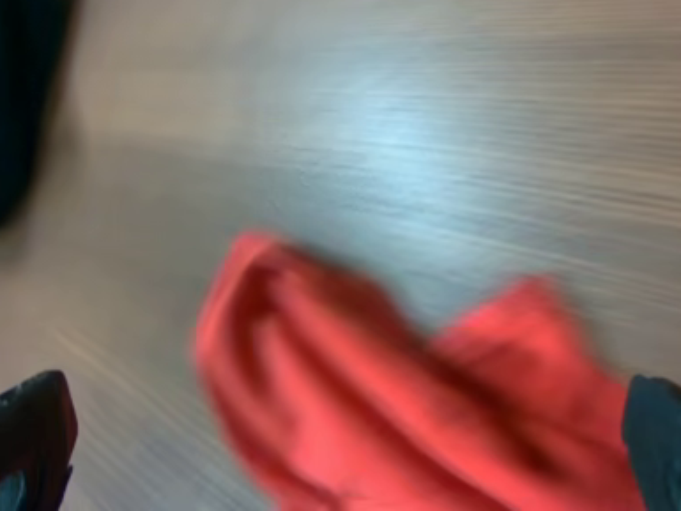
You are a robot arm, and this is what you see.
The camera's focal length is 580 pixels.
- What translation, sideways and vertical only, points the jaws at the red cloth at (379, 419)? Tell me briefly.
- Just 0.6 centimeters to the right and 8.7 centimeters down.
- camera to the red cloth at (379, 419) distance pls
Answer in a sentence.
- It's about 20.3 centimeters away.
